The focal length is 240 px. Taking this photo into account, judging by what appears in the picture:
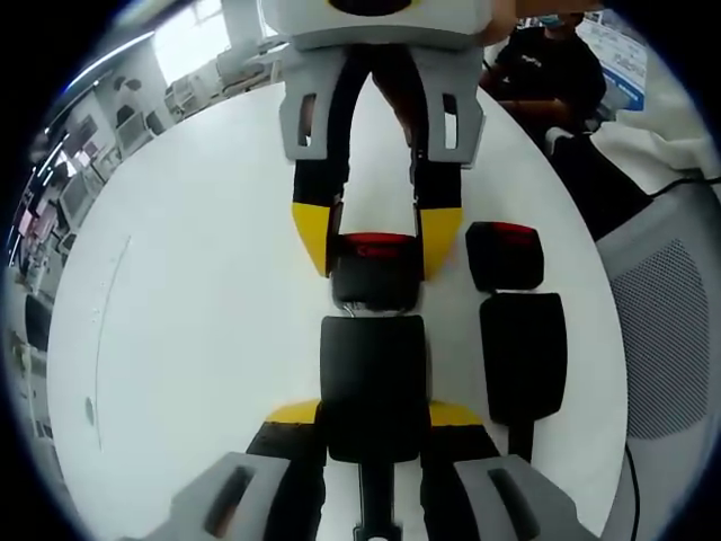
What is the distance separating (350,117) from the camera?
0.11 metres

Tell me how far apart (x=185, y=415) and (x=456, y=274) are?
220 mm

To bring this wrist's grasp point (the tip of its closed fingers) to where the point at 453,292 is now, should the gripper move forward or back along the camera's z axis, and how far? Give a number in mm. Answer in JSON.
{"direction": "forward", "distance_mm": 34}

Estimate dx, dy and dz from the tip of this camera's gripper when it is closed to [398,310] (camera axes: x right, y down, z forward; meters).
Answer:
(0.012, -0.045, 0.020)

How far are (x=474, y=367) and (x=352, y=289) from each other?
8.8cm

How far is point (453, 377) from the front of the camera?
128 millimetres

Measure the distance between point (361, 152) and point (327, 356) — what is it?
0.646 ft

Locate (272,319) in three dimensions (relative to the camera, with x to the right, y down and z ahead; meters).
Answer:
(-0.064, 0.021, 0.144)

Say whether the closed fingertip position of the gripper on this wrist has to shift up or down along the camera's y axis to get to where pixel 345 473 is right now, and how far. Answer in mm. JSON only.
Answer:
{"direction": "down", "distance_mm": 50}

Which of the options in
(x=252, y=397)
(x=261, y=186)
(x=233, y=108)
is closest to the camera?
(x=252, y=397)

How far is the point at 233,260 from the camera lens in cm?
16.2

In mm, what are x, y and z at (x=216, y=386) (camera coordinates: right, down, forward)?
(-103, 65, 125)

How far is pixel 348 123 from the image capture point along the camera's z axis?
0.11m

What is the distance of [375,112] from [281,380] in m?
0.32

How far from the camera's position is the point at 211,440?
108 mm

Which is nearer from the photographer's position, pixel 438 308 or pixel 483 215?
pixel 438 308

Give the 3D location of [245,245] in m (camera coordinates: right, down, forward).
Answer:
(-0.099, -0.034, 0.168)

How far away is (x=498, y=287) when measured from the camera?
0.437ft

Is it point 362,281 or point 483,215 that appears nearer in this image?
point 362,281

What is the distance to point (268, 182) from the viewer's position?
7.76 inches

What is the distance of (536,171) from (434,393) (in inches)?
10.62

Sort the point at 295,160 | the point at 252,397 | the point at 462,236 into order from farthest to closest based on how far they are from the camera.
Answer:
the point at 462,236 → the point at 252,397 → the point at 295,160

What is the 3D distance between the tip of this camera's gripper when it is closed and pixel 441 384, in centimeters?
3.9

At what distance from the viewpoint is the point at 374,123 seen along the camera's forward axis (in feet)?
0.78

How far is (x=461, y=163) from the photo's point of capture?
9.7 cm

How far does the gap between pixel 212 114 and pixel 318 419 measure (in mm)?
570

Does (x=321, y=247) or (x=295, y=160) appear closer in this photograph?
(x=295, y=160)
